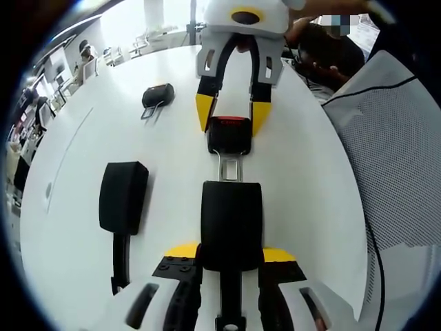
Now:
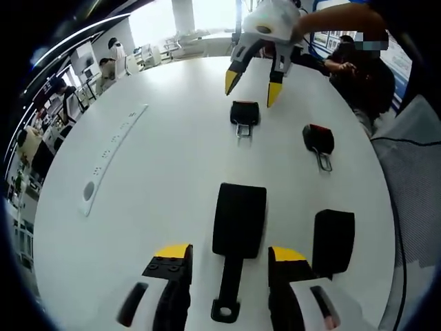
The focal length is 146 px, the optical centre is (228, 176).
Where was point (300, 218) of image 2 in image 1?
[188, 191]
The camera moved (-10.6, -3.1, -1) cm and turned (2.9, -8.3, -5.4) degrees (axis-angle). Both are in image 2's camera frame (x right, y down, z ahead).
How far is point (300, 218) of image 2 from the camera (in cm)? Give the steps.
In image 1: (188, 191)
Lens distortion: too large to triangulate
Estimated depth: about 15.4 cm
